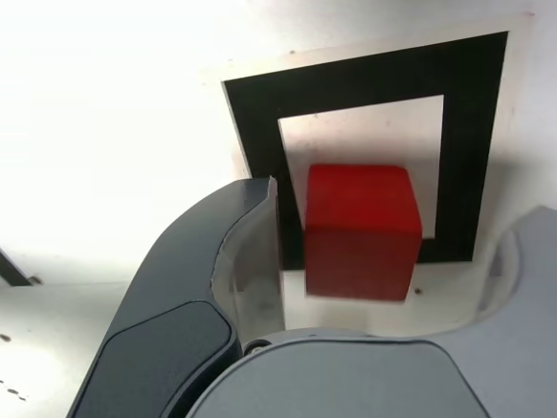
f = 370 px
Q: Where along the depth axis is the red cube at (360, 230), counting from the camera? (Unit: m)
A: 0.128 meters
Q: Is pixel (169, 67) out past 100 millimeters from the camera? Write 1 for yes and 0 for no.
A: 1
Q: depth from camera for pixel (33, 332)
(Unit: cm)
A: 28.4 centimeters
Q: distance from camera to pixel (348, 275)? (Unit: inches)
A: 5.6 inches
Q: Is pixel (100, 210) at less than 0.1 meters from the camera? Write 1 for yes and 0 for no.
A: 0
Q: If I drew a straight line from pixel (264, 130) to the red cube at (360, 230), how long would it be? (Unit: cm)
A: 5.7 centimeters
